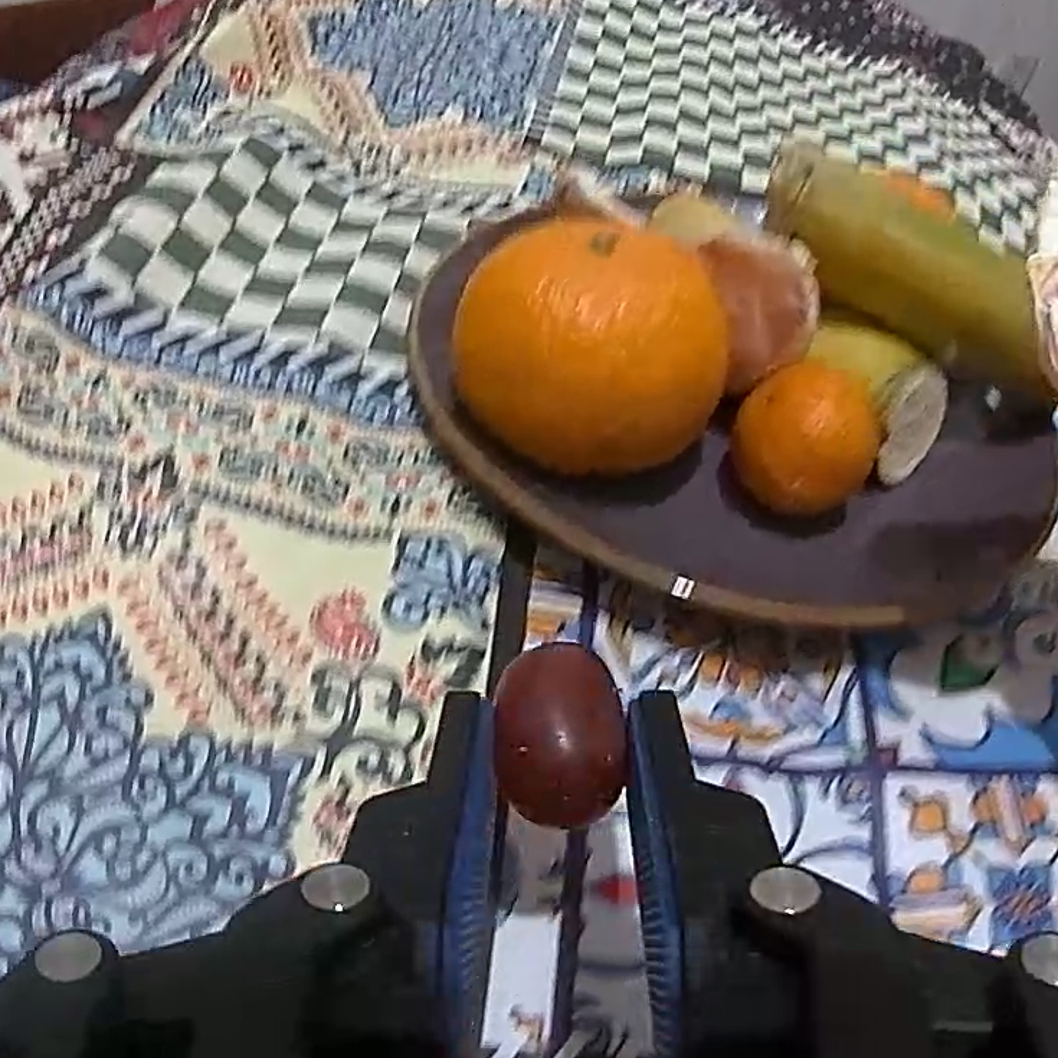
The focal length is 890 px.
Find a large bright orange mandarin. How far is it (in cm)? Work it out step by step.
Position in the image: (592, 337)
Edge pixels: (452, 346), (727, 346)
Size in the image = 727 - 452 = 275 px
True size ~ 6.3 cm
Distance = focal length * true size / size in the image = 890 * 6.3 / 275 = 20.4 cm
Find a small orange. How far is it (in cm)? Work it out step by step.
Position in the image: (808, 435)
Edge pixels: (736, 416), (874, 462)
Size in the image = sqrt((874 - 736)**2 + (462 - 416)**2) = 145 px
True size ~ 3.5 cm
Distance = focal length * true size / size in the image = 890 * 3.5 / 145 = 21.5 cm
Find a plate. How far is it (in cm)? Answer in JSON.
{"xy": [911, 552], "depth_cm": 20.8}
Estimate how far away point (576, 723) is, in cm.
11.2
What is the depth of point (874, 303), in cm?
22.1
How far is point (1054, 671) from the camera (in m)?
0.199
